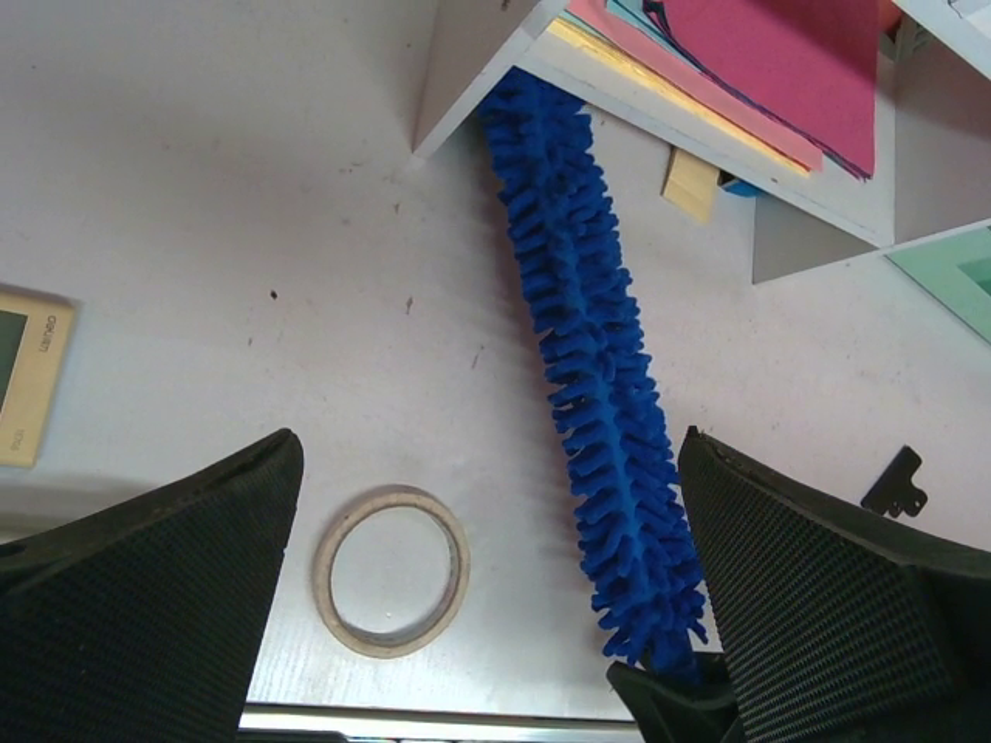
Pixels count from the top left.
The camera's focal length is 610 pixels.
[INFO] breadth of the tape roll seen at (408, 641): 94 millimeters
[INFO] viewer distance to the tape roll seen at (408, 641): 351 millimeters
